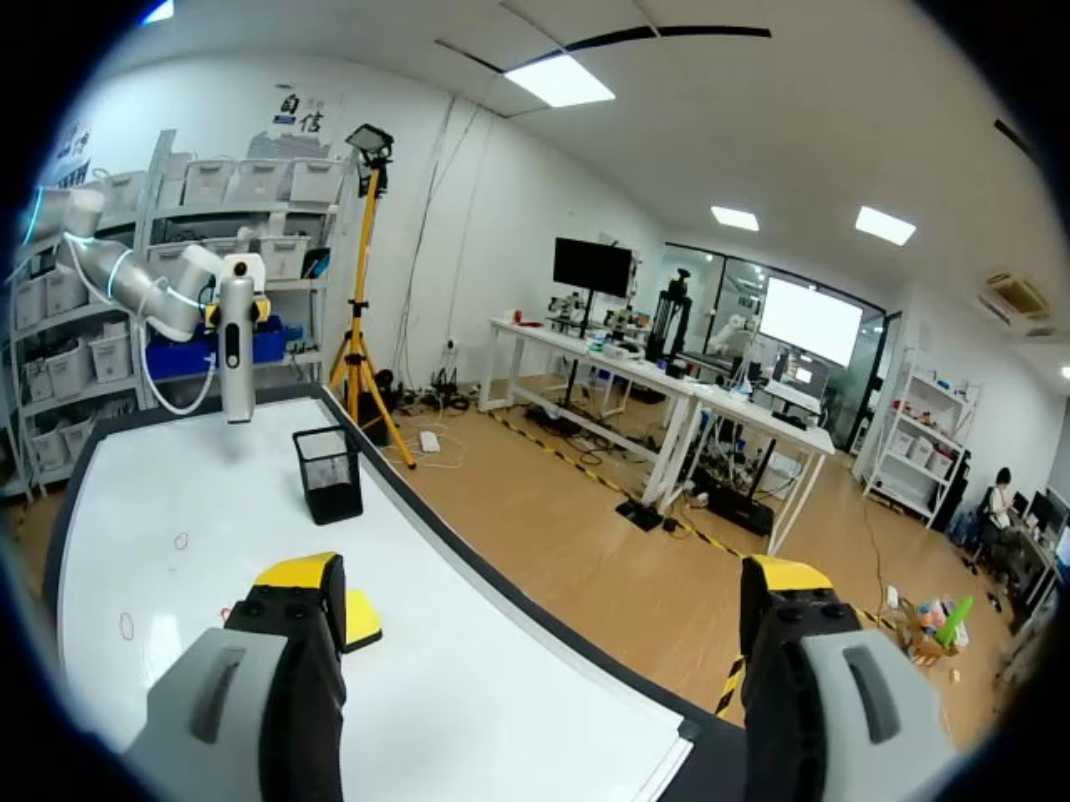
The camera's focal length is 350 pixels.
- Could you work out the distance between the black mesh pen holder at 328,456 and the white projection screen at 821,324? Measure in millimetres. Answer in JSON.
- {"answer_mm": 2177}
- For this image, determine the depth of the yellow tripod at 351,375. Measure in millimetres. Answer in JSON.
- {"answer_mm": 1698}
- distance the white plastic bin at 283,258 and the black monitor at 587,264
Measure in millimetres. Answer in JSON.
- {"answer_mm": 1991}
